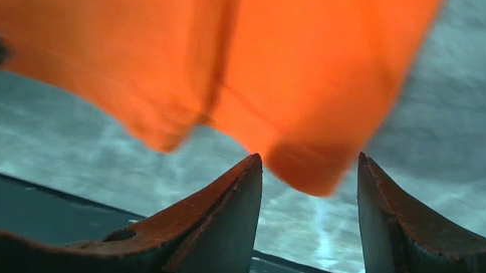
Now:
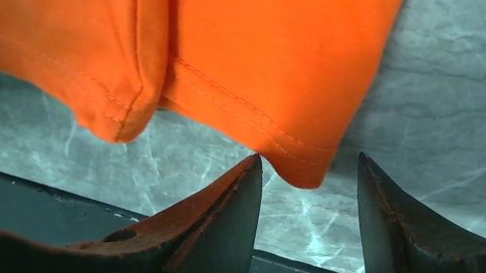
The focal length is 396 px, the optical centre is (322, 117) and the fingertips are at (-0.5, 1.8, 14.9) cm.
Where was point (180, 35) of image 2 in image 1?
[227, 63]
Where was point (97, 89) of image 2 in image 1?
[146, 105]
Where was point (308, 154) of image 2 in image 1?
[323, 165]
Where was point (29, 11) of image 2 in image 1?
[91, 35]
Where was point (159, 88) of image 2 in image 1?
[203, 107]
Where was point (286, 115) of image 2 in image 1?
[308, 132]
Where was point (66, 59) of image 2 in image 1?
[121, 79]
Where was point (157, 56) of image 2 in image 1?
[206, 80]
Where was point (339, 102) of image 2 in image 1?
[358, 121]
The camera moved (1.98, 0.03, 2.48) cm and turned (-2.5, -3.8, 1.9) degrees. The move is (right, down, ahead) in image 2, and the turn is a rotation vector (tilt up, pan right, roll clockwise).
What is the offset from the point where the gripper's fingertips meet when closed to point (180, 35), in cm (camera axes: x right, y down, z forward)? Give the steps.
In image 1: (227, 63)
Lens distortion: small
Corrected for the turn = (227, 63) rotated by (2.5, 3.8, -1.9) degrees = (252, 49)
Parallax in x = 252 − 180 = 72 px
Pixels from centre = 252 − 322 = -70 px
Depth = (focal length × move right − pixels from centre × move ahead) / parallax = (396 × 1.98 − (-70) × 2.48) / 72 = (784.08 − (-173.6)) / 72 = 957.68 / 72 = 13.3 cm
Right of the camera = (x − centre x) × depth / focal length = (180 − 322) × 13.3 / 396 = -4.8 cm
Down from the camera = (y − centre y) × depth / focal length = (35 − 117) × 13.3 / 396 = -2.8 cm
From the fingertips = (right, down, depth) − fingertips = (-4.8, -2.8, 13.3) − (-0.5, 1.8, 14.9) = (-4.3, -4.6, -1.6) cm
Is that point where the fingertips would close? no
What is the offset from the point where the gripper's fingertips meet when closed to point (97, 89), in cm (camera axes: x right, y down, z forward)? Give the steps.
In image 1: (146, 105)
Lens distortion: small
Corrected for the turn = (146, 105) rotated by (2.5, 3.8, -1.9) degrees = (176, 93)
Parallax in x = 176 − 97 = 79 px
Pixels from centre = 176 − 322 = -146 px
Depth = (focal length × move right − pixels from centre × move ahead) / parallax = (396 × 1.98 − (-146) × 2.48) / 79 = (784.08 − (-362.08)) / 79 = 1146.16 / 79 = 14.5 cm
Right of the camera = (x − centre x) × depth / focal length = (97 − 322) × 14.5 / 396 = -8.2 cm
Down from the camera = (y − centre y) × depth / focal length = (89 − 117) × 14.5 / 396 = -1.0 cm
From the fingertips = (right, down, depth) − fingertips = (-8.2, -1.0, 14.5) − (-0.5, 1.8, 14.9) = (-7.7, -2.8, -0.4) cm
Is that point where the fingertips would close? no
